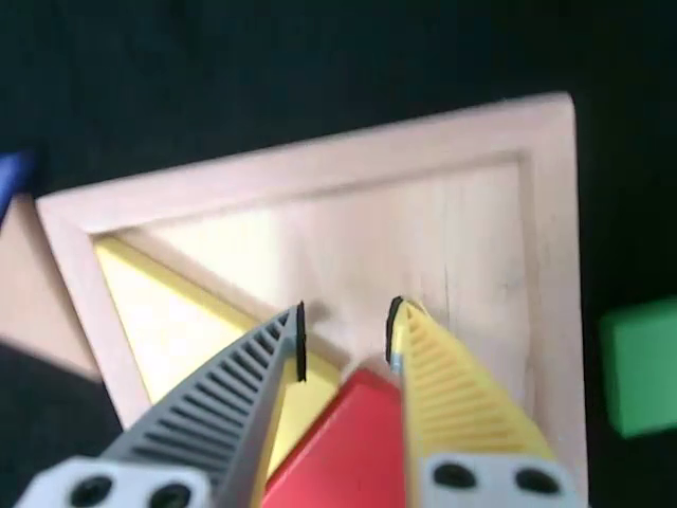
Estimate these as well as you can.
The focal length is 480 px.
the tray located at (317, 160) observed depth	10 cm
3D distance between the point at (468, 31) and the point at (188, 418)	9 cm
camera depth of the point at (236, 370)	10 cm
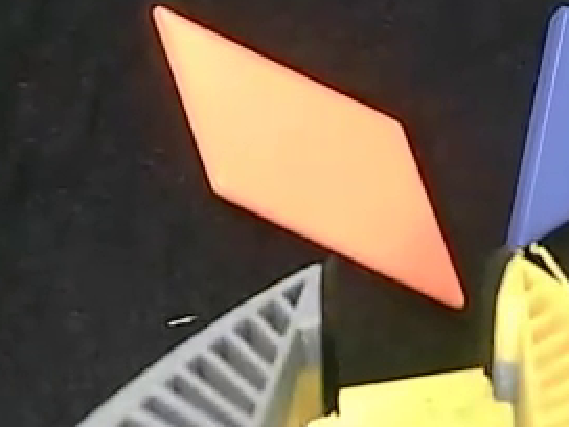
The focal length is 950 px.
the orange parallelogram located at (300, 155) observed depth	17 cm
3D distance between the point at (482, 65) and the orange parallelogram located at (300, 155)	4 cm
camera depth of the point at (354, 405)	16 cm
